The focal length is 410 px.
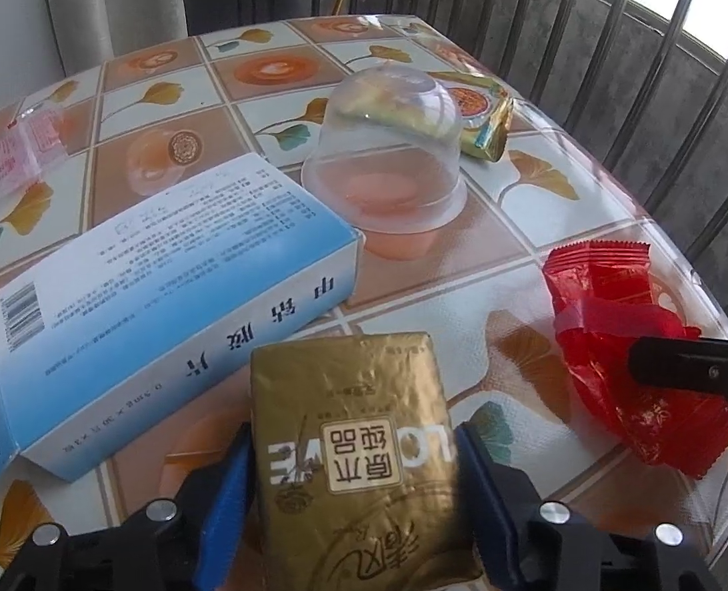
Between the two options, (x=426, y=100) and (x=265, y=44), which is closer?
(x=426, y=100)

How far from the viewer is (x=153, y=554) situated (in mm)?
57

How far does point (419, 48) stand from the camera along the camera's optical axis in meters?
0.35

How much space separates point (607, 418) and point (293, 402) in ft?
0.37

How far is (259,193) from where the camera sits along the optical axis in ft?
0.48

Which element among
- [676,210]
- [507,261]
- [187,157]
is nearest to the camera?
[507,261]

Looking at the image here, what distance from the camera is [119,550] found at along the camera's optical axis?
56mm

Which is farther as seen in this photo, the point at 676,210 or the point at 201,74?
the point at 676,210

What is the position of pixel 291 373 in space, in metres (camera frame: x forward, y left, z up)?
(0.108, 0.020, -0.021)

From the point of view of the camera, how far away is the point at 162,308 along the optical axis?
0.369 ft

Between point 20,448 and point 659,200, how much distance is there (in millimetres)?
1068

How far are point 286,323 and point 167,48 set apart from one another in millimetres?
363

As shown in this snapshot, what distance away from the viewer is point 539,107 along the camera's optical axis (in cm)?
99.3

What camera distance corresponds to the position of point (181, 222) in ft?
0.44

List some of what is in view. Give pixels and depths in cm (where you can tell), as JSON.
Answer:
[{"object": "gold foil packet", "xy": [358, 458], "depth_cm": 9.5}, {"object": "tiled table", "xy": [485, 231], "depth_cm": 19.5}, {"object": "metal railing", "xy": [661, 62]}, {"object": "pink wrapper", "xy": [10, 158]}, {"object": "upturned clear plastic cup", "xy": [385, 151]}]

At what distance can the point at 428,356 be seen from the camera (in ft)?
0.38

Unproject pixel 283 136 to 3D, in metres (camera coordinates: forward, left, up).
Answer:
(0.227, 0.047, 0.095)
